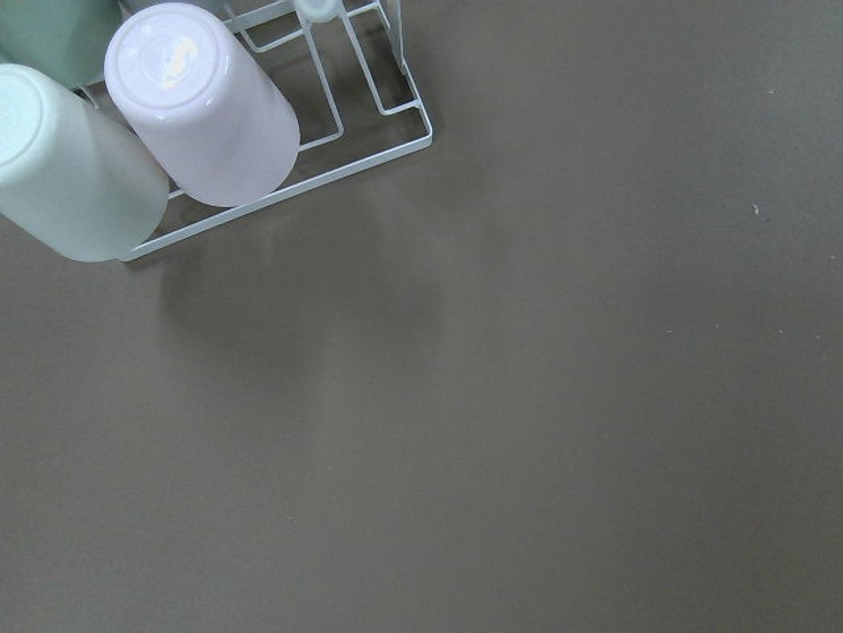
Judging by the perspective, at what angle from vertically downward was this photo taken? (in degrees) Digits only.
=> 8
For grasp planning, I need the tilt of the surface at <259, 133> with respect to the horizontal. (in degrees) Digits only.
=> 81
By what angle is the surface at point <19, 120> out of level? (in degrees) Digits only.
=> 4
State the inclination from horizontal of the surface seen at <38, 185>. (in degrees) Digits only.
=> 76
